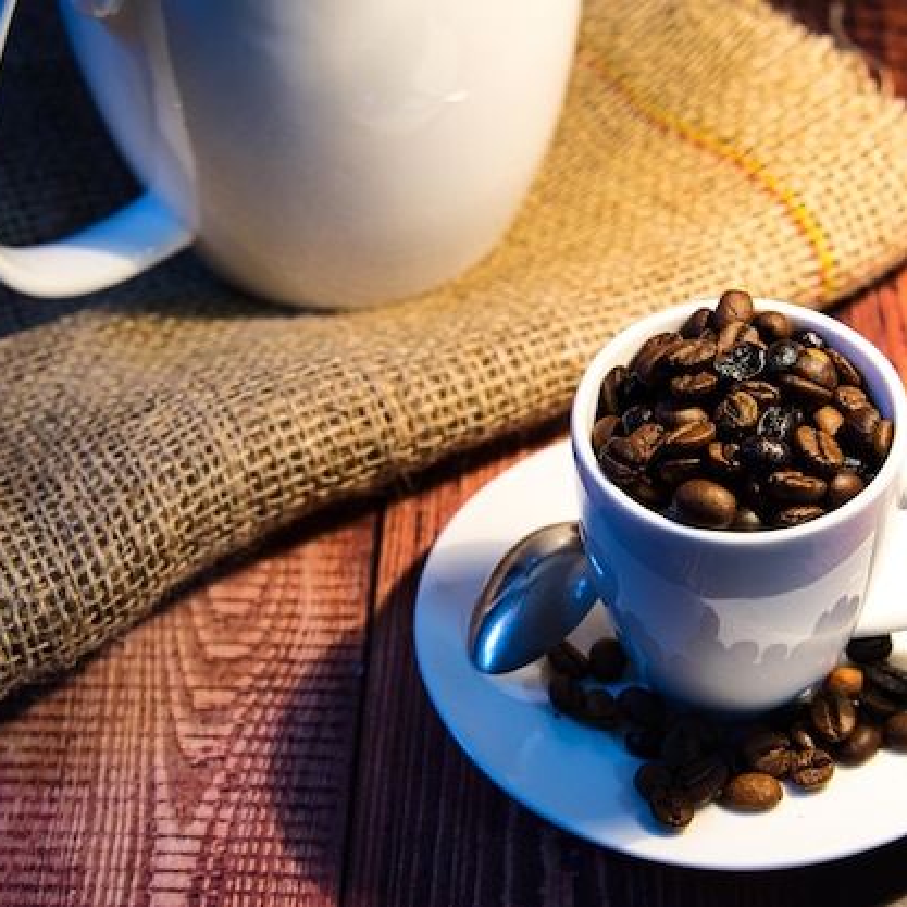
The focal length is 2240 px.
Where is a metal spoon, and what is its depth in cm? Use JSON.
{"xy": [531, 599], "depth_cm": 42.9}
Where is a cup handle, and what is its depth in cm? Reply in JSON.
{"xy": [897, 575], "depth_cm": 43.1}
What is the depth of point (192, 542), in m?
0.469
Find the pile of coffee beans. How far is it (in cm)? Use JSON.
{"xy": [753, 744], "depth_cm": 41.1}
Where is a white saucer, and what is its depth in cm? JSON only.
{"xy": [601, 762], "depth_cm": 41.6}
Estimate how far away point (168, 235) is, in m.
0.514
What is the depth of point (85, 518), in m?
0.461
